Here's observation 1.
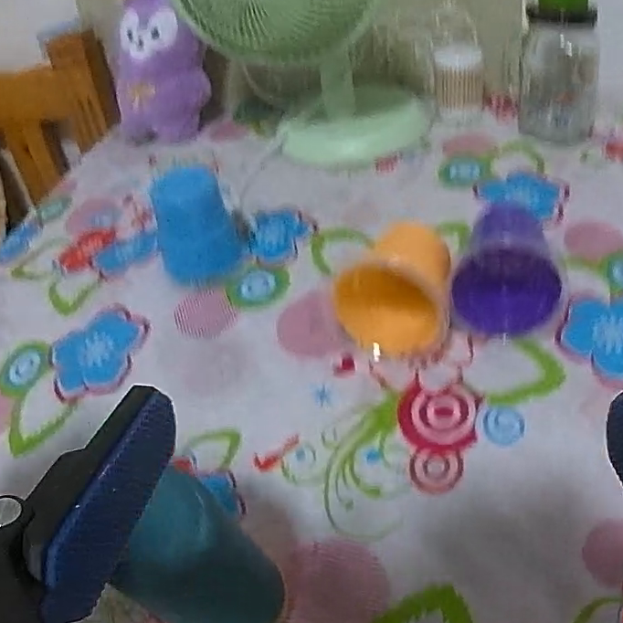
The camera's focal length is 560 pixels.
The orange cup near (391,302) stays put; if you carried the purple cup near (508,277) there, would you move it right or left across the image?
left
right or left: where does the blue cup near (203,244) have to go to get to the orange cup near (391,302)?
right
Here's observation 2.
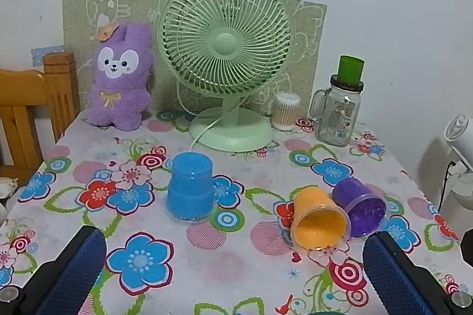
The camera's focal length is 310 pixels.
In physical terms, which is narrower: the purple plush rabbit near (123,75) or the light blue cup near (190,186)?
the light blue cup
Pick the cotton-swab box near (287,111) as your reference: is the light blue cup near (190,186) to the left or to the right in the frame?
left
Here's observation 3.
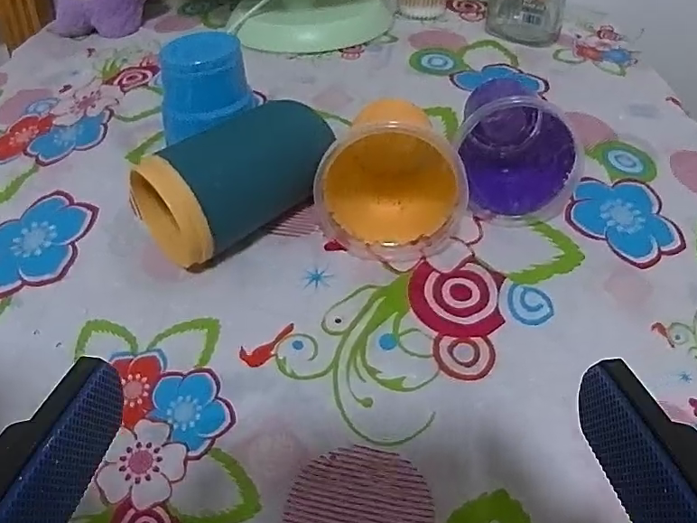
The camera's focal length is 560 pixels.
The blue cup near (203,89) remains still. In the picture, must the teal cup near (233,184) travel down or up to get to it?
up
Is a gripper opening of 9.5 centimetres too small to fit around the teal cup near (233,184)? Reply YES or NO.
NO
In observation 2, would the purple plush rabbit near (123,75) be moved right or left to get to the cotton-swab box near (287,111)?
right
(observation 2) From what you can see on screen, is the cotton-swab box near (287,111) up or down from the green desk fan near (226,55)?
down
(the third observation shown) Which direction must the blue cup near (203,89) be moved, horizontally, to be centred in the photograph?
right
